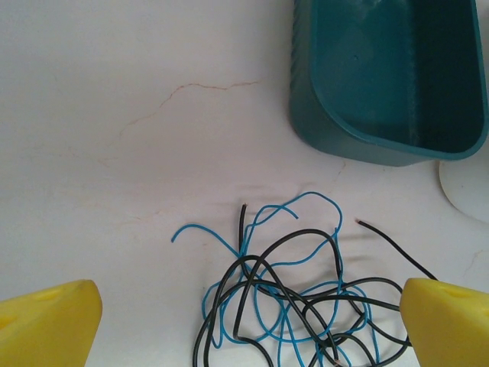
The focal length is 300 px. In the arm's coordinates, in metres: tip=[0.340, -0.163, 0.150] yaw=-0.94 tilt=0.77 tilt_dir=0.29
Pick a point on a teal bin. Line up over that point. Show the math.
Teal bin: pixel (387, 82)
Where the gripper would land: (193, 278)
Offset right in the image ≈ 0.190 m
Offset up in the image ≈ 0.188 m
Image right, in the arm's axes = (cos(yaw), sin(yaw)) = (cos(-0.94), sin(-0.94)) = (0.590, -0.808)
Image up, in the arm's axes = (-sin(yaw), cos(yaw)) = (0.808, 0.590)
Move = offset right * image right + offset up * image up = 0.190 * (0.590, -0.808) + 0.188 * (0.808, 0.590) = (0.264, -0.043) m
Target = tip + move = (0.340, -0.163) + (0.264, -0.043) = (0.604, -0.206) m
Distance to move = sqrt(0.264^2 + (-0.043)^2) = 0.267 m
Lined up to begin with (within 0.02 m)? 0.267 >= 0.02, so no
